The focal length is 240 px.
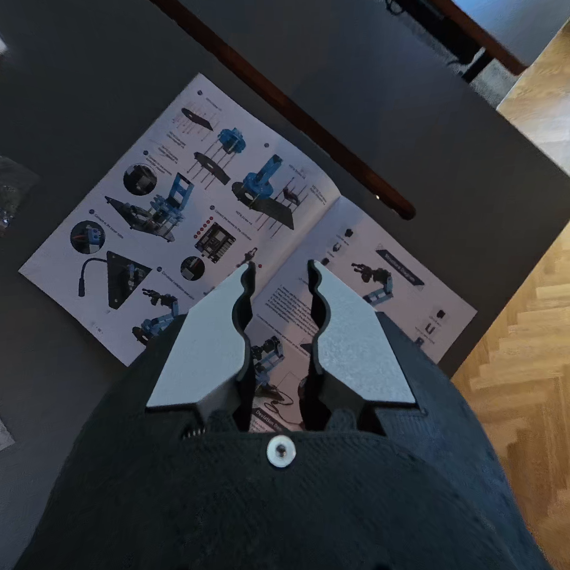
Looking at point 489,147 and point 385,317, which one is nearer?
point 385,317

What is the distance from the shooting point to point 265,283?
261 millimetres

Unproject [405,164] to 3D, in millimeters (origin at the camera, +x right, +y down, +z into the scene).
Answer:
(141, -141, 279)

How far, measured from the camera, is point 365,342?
8.1 centimetres

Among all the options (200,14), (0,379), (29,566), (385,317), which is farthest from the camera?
(200,14)

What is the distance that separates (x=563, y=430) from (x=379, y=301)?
6.933 ft

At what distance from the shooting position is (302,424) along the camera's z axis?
26.4 cm

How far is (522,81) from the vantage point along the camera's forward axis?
1425mm

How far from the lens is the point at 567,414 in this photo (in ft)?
4.696

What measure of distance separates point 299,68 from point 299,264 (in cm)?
22.4

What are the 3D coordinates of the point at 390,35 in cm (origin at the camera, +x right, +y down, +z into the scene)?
(12.4, -29.3, 28.0)

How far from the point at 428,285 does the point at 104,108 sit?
1.331 ft

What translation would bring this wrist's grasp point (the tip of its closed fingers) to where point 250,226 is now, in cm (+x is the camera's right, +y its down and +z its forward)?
(-3.6, -5.0, 10.3)

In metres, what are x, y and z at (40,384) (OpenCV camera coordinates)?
(-0.251, 0.103, 0.246)

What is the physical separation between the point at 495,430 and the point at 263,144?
6.496ft

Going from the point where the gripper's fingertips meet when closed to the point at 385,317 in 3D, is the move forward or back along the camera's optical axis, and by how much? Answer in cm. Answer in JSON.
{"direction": "back", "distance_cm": 6.0}

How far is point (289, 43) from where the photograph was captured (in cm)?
27.1

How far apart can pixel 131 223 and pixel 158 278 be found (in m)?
0.067

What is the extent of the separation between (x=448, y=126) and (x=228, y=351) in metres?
0.362

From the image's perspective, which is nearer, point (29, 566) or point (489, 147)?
point (29, 566)

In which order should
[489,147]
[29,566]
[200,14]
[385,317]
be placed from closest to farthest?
[29,566]
[385,317]
[200,14]
[489,147]

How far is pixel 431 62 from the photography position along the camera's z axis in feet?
0.928

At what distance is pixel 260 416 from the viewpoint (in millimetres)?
261

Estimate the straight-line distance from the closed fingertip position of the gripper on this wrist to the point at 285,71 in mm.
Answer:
257

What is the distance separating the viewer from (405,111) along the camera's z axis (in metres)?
0.280

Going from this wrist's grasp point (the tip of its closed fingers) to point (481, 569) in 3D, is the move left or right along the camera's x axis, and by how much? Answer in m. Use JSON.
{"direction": "right", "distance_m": 0.032}

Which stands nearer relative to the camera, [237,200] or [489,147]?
[237,200]
